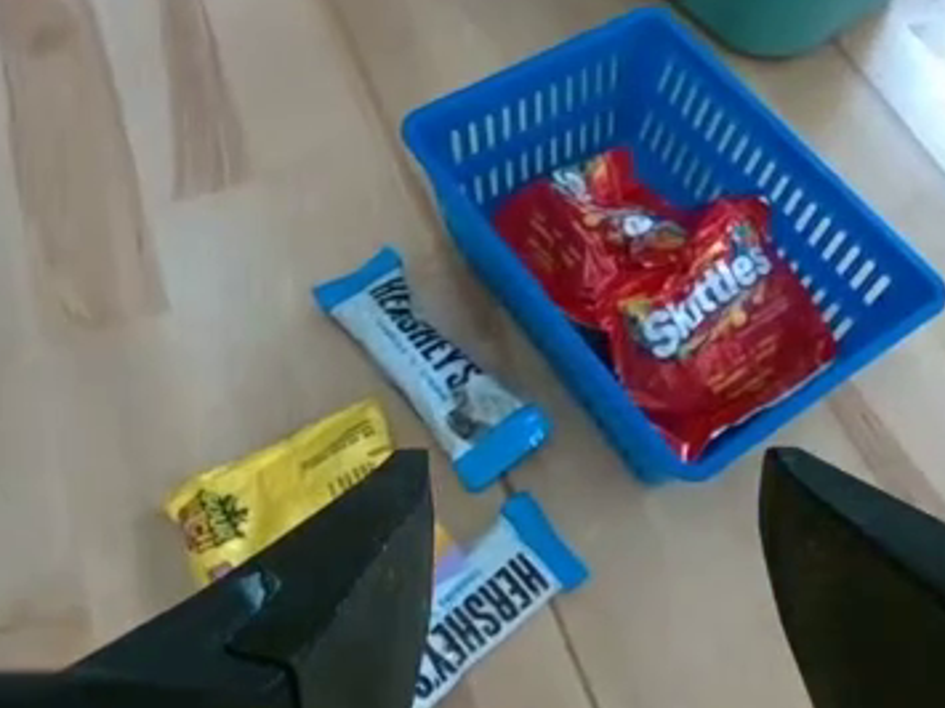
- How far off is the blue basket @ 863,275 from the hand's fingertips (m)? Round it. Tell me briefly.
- The blue basket @ 863,275 lies roughly 0.21 meters from the fingertips.
